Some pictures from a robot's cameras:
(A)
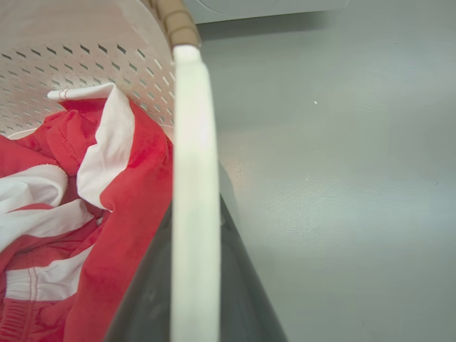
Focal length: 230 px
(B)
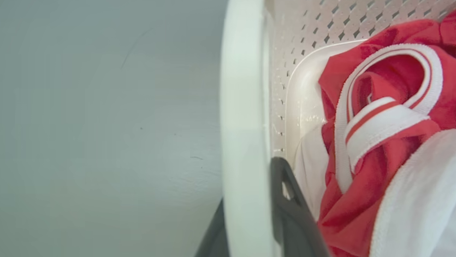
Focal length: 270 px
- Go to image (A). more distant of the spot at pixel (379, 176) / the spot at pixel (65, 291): the spot at pixel (379, 176)
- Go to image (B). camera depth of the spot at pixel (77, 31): 252 millimetres
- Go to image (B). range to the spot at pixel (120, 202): 237 millimetres
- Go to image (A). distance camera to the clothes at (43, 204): 147 millimetres
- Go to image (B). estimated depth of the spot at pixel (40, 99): 251 millimetres
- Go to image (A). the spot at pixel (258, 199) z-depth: 199 millimetres
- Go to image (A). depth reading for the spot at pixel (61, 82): 188 millimetres
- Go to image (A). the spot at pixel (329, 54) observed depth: 214 millimetres
